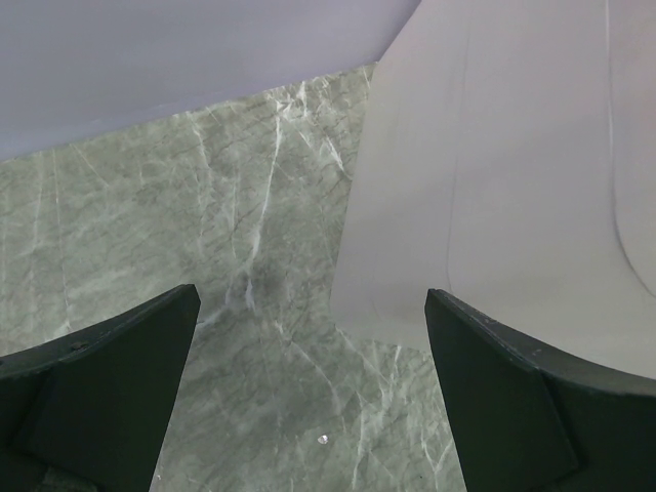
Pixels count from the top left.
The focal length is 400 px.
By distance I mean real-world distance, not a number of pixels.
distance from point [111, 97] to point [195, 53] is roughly 6.5 cm
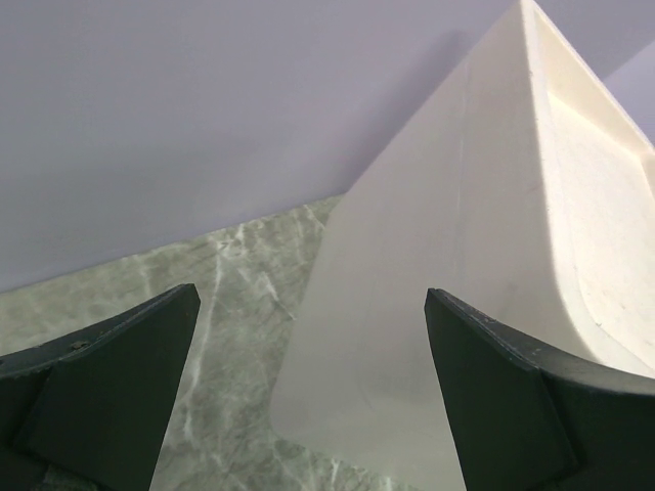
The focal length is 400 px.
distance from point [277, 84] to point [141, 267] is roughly 19.8 cm
